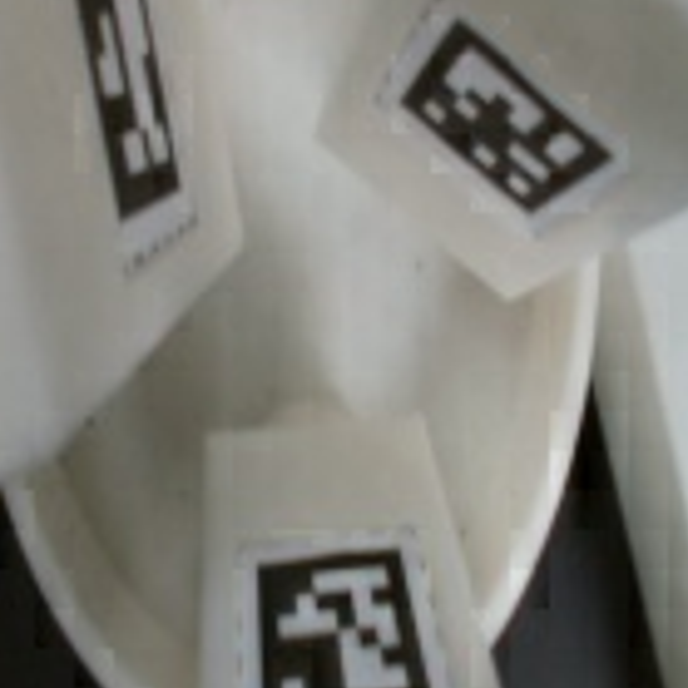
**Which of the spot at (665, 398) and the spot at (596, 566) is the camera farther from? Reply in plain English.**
Of the pair the spot at (665, 398) and the spot at (596, 566), the one farther out is the spot at (596, 566).

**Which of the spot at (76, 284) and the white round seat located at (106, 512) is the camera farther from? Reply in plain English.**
Of the pair the spot at (76, 284) and the white round seat located at (106, 512), the one farther out is the white round seat located at (106, 512).

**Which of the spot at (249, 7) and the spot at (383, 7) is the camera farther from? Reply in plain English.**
Of the pair the spot at (249, 7) and the spot at (383, 7), the one farther out is the spot at (249, 7).

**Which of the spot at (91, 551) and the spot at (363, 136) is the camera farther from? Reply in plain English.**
Of the pair the spot at (91, 551) and the spot at (363, 136), the one farther out is the spot at (91, 551).

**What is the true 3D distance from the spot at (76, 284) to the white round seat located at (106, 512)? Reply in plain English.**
The distance of the spot at (76, 284) from the white round seat located at (106, 512) is about 3.1in.

